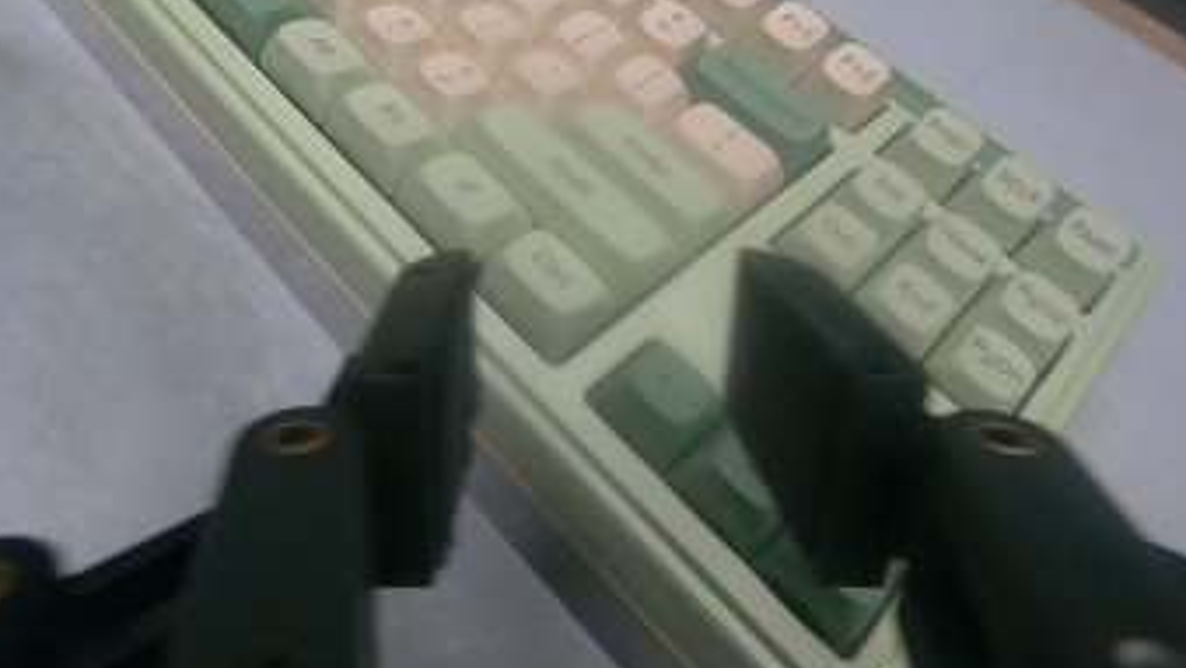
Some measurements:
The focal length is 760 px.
> Depth-wise, the keyboard or the Ctrl key @ (547, 295): which comes first?
Ctrl key
> The Ctrl key @ (547, 295) less wide than 0.36 inches? (yes/no)
No
